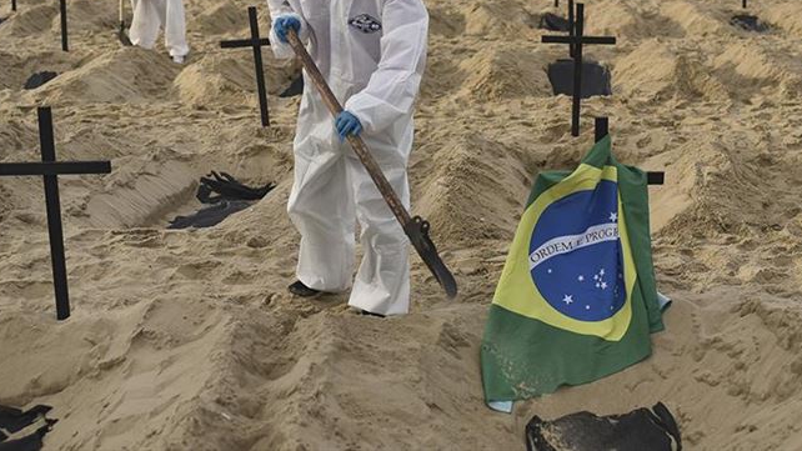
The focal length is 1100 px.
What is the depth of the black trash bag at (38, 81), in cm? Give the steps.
Endpoints: (23, 89), (55, 71)
True size ≈ 35.1 cm
Size in pixels = √((55 - 23)² + (89 - 71)²) = 37 px
Distance = focal length · true size / size in pixels = 1100 · 35.1 / 37 = 1043.5 cm
